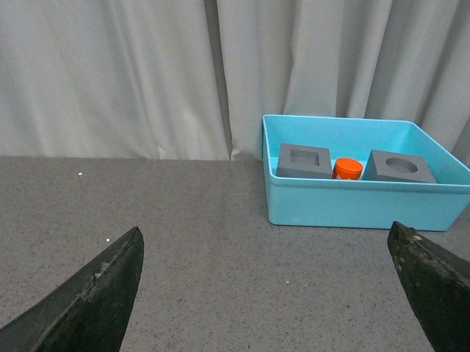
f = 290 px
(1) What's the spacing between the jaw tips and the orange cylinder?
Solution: 43.8 cm
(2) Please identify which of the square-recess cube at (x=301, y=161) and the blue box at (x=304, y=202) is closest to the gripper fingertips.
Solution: the blue box
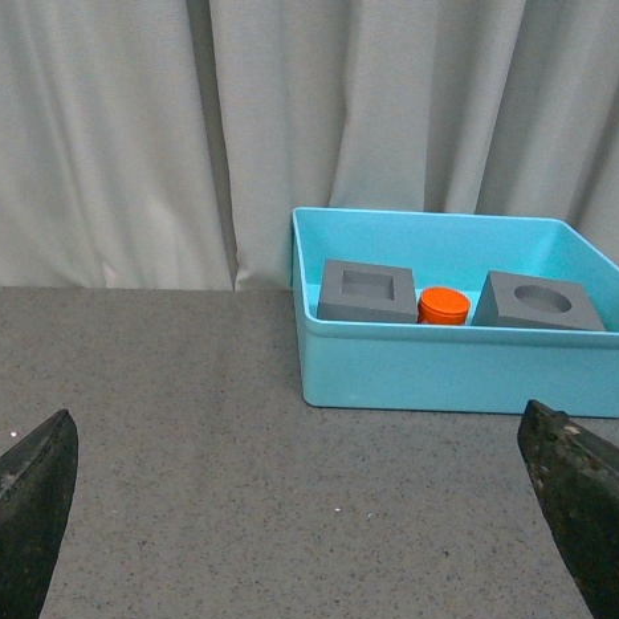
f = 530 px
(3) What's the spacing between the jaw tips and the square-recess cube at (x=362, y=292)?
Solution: 42.9 cm
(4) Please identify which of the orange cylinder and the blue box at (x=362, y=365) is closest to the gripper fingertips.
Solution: the blue box
